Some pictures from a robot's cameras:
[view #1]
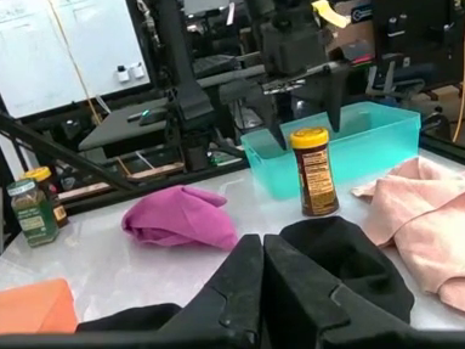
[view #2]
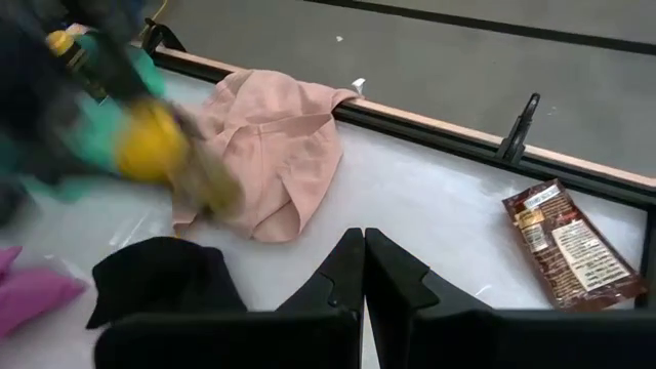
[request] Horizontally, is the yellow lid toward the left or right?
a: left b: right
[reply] a
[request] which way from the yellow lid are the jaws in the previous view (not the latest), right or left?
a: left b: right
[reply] a
